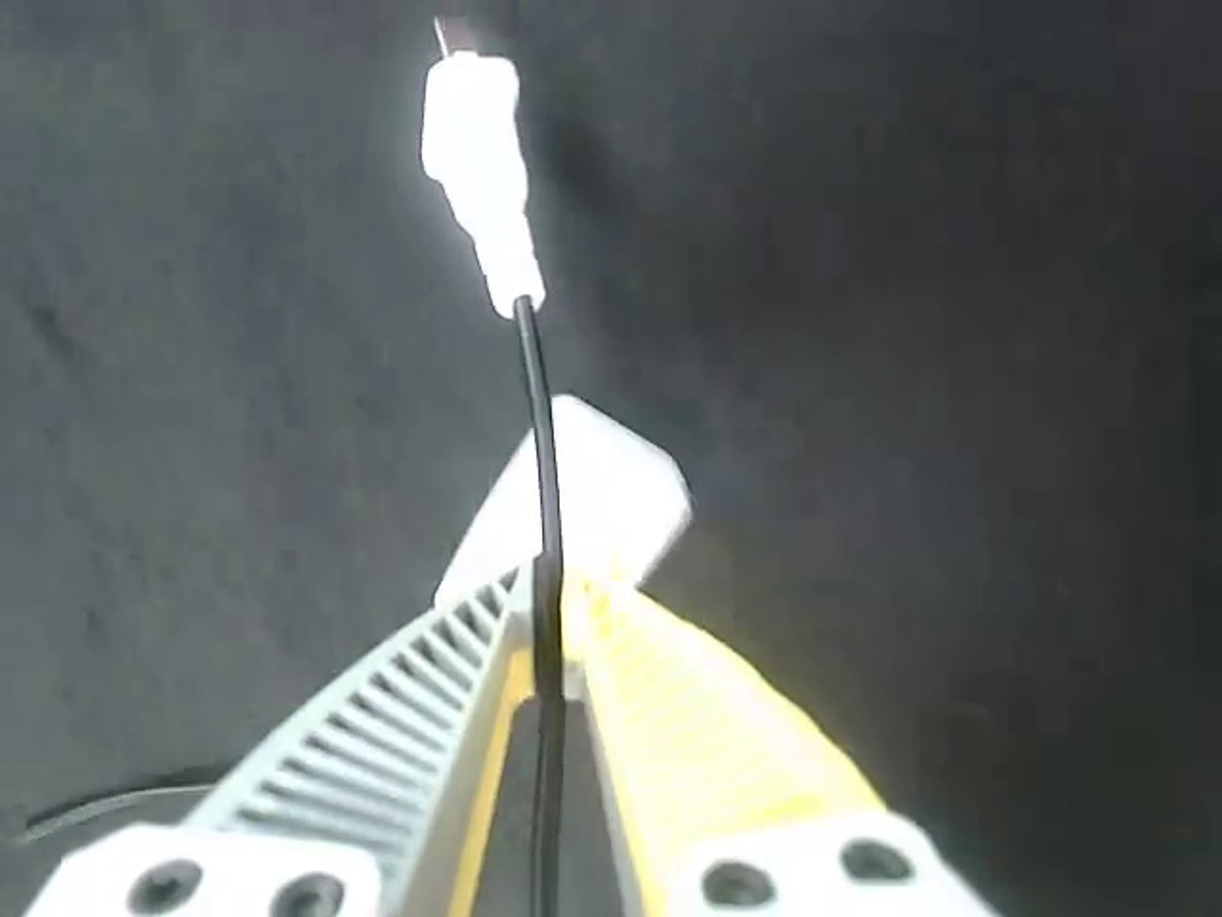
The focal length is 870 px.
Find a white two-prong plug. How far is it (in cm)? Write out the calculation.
Position in the image: (478, 142)
Opposite edges: (429, 175), (525, 163)
Span in pixels = sqrt((525 - 429)^2 + (175 - 163)^2) = 97 px
Real span: about 1.6 cm
Depth = focal length * real span / span in pixels = 870 * 1.6 / 97 = 14.4 cm
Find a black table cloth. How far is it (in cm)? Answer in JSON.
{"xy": [955, 289], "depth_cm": 17.1}
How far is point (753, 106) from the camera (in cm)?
16.3
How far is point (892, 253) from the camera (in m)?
0.169
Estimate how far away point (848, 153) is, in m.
0.165
